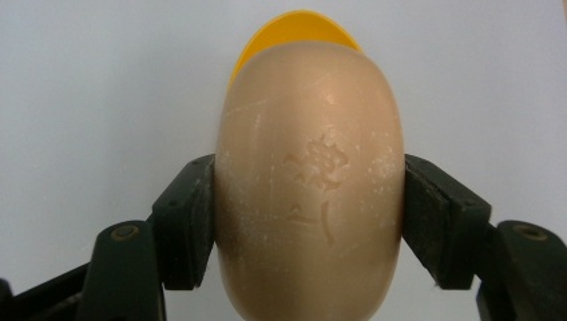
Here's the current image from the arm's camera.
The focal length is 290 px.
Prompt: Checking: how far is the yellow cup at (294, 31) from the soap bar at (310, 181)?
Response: about 15.2 cm

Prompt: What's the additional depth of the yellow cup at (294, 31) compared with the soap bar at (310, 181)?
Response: about 12.3 cm

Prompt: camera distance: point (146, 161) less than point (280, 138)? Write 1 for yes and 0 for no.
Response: 0

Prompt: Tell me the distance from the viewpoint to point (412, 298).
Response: about 17.7 cm

